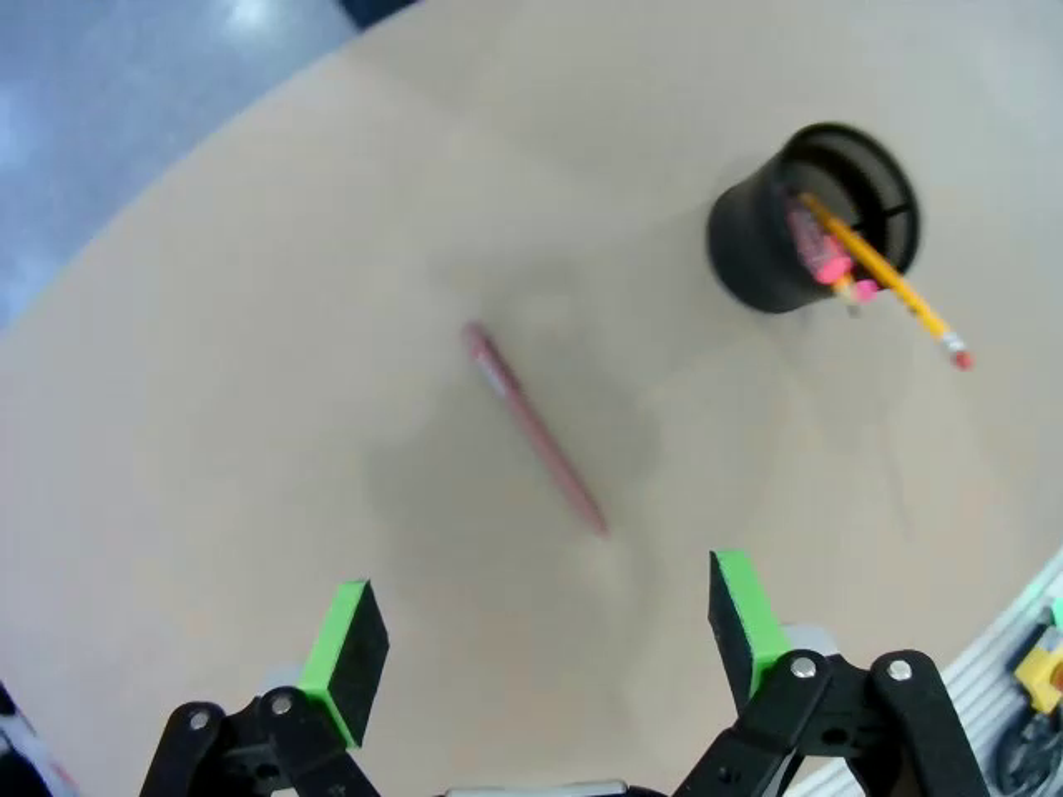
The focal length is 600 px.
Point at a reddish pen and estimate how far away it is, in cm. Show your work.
Location: (474, 336)
Opposite edges: (466, 324), (600, 533)
Span in pixels = sqrt((600 - 466)^2 + (533 - 324)^2) = 248 px
True span ≈ 14.1 cm
Depth = focal length * true span / span in pixels = 600 * 14.1 / 248 = 34.1 cm
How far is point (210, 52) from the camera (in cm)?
121.3
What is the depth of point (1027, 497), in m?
0.354
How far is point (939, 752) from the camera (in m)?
0.068
